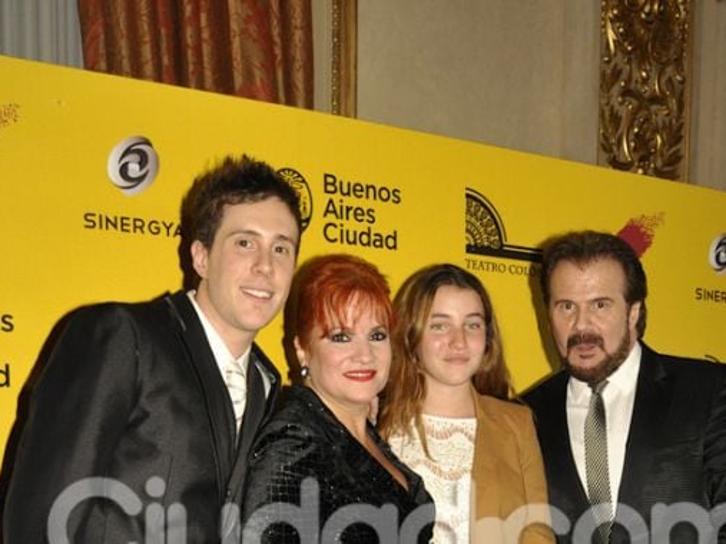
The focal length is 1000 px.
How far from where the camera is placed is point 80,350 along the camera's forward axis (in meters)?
2.21

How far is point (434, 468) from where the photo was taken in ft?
9.48

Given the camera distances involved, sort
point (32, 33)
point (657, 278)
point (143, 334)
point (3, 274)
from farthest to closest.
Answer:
point (657, 278), point (32, 33), point (3, 274), point (143, 334)

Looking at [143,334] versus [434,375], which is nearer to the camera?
[143,334]

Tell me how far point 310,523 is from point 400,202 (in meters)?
1.61

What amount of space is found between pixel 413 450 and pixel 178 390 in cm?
86

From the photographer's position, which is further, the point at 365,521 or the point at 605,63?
the point at 605,63

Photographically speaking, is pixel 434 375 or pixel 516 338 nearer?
pixel 434 375

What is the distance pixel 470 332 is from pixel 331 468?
0.71 metres

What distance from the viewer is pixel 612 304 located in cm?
325

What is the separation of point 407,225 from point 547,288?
23.4 inches

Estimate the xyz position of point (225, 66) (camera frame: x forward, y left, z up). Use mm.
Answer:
(3898, 536, 801)

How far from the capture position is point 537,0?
4963 millimetres

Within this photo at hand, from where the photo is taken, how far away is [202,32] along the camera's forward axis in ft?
12.6

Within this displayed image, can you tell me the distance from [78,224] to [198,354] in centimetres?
79

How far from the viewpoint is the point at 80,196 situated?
9.82ft

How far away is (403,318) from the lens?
2994mm

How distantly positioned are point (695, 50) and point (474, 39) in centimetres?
158

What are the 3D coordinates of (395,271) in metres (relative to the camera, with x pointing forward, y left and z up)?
(3.65, -0.12, 0.00)

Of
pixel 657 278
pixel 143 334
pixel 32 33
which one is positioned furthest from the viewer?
pixel 657 278

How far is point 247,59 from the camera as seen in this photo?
3920mm

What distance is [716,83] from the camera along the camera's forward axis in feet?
18.4

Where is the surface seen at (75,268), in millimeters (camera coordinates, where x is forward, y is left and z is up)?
(2987, 856, 11)
